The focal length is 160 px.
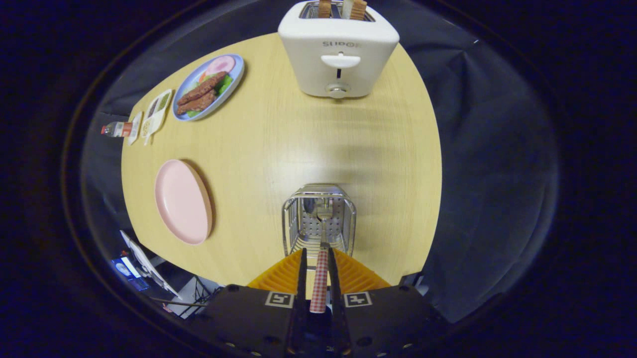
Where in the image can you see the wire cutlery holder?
[319, 219]

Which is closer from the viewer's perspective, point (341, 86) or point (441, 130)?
point (341, 86)

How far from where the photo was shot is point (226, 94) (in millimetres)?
213

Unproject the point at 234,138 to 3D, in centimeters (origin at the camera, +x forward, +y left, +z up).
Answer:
(24.6, 15.8, 8.9)

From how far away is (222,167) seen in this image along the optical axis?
253 mm

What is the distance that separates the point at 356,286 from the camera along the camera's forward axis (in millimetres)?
76

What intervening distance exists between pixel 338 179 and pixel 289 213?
97mm

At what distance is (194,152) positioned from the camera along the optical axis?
0.249 m

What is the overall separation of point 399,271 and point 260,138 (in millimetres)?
394

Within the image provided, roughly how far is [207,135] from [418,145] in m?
0.398

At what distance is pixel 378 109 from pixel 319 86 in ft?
0.358

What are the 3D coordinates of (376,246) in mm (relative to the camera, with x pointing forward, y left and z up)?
(253, -96, -131)

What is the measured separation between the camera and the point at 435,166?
241mm

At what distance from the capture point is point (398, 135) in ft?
0.779

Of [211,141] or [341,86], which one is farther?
[211,141]

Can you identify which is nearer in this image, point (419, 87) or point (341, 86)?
point (341, 86)

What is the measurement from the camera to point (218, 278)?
27.0 cm

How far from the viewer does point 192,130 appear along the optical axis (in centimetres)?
24.1
